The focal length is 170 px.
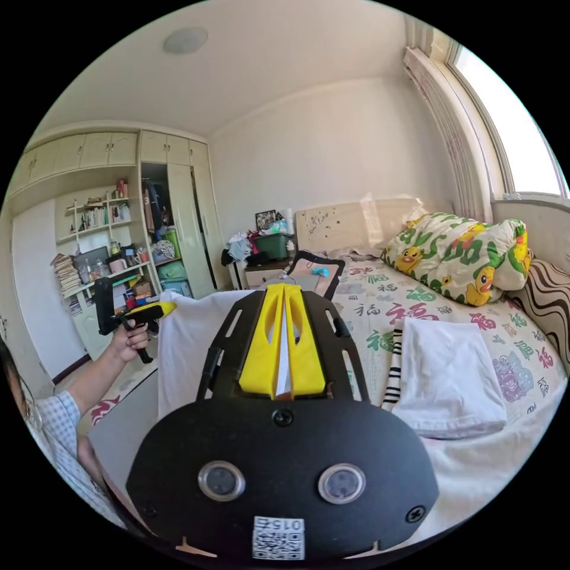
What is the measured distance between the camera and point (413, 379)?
0.31 metres

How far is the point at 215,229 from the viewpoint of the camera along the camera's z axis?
2.93 m

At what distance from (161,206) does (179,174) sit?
0.64m

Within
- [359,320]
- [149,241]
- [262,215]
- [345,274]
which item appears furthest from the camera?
[262,215]

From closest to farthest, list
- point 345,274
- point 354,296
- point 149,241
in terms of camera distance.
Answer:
1. point 354,296
2. point 345,274
3. point 149,241

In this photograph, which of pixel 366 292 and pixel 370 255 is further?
pixel 370 255

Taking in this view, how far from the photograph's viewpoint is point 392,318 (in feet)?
2.06

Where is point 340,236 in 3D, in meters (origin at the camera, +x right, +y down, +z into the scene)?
(0.767, -0.694, 2.120)

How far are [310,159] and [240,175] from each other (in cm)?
126.5

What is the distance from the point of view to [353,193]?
6.437ft

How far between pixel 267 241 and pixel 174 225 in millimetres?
1566

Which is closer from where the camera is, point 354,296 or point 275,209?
point 354,296

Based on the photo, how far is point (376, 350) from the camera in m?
0.49

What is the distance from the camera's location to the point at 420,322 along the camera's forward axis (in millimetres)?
450

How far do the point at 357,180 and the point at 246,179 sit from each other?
1807 mm

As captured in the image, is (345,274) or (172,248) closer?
(345,274)

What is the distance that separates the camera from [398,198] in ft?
5.64

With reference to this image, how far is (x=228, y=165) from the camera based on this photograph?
2531mm

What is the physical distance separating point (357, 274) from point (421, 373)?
1.09 metres

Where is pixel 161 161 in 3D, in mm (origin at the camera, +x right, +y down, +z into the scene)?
(-1943, -2015, 1782)

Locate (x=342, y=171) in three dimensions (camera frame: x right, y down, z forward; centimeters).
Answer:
(81.9, -160.0, 190.4)

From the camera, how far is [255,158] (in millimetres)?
2315

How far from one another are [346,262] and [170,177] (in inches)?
116.27
